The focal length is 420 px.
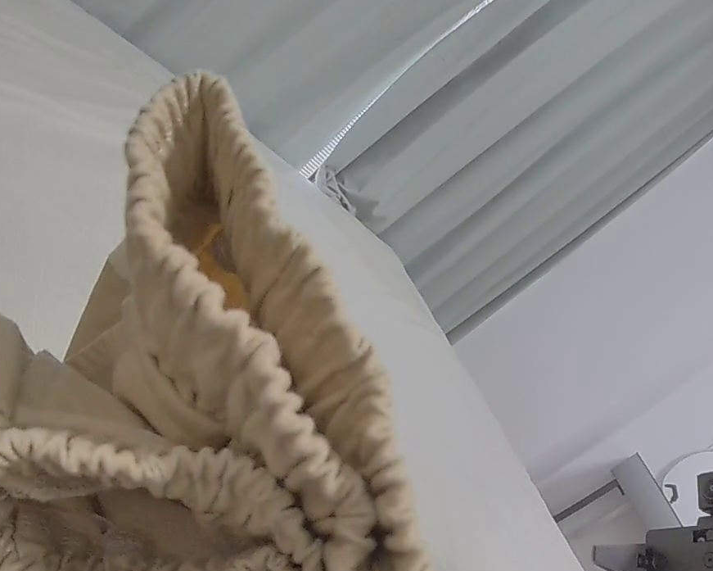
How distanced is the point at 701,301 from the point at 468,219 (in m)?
1.30

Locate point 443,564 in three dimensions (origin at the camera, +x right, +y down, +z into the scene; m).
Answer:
(0.094, 0.286, 0.375)

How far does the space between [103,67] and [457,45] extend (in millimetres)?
1001

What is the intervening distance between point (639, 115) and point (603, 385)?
128.6 cm

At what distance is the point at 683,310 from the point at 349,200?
1.74 metres

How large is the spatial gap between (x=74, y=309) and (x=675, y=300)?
2420 mm

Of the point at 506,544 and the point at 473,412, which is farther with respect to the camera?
the point at 473,412

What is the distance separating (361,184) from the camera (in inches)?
58.02

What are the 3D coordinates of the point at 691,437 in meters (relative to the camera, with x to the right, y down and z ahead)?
(1.840, 0.732, 1.847)

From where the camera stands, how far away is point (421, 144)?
1.43 metres

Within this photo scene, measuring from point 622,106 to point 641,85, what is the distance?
0.402 feet

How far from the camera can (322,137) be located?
1.32 metres

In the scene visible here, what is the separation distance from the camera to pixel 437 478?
1.707 feet

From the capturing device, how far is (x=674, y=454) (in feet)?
6.13

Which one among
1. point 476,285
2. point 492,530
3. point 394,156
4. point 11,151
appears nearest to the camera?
point 11,151

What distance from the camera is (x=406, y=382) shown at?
695 millimetres

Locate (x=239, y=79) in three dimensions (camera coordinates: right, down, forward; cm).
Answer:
(-30.9, -56.8, 110.9)

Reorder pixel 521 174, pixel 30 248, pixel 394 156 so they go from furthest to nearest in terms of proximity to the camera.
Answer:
pixel 521 174, pixel 394 156, pixel 30 248

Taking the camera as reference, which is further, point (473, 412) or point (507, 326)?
point (507, 326)

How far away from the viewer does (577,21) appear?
1.24 m

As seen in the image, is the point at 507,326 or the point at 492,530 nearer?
the point at 492,530

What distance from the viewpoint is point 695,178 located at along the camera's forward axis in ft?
6.28

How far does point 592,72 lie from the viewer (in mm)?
1422
